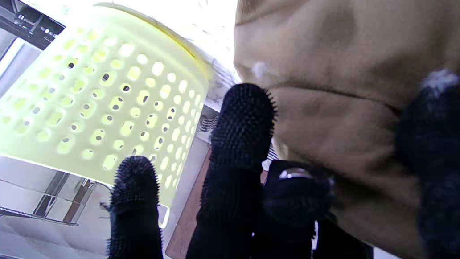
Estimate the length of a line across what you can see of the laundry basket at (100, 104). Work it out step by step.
Real span ~ 17.0 cm
Edges: (75, 174), (125, 11)
Span in pixels = sqrt((125 - 75)**2 + (174 - 11)**2) = 170 px
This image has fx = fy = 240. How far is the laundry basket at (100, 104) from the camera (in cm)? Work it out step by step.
Distance from the camera = focal length * real span / span in pixels = 240 * 17.0 / 170 = 24.0 cm
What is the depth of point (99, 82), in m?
0.23
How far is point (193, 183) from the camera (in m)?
0.50
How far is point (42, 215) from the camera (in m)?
0.35
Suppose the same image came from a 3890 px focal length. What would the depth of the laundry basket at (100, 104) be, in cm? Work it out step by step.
Distance from the camera = focal length * real span / span in pixels = 3890 * 17.0 / 170 = 389.0 cm
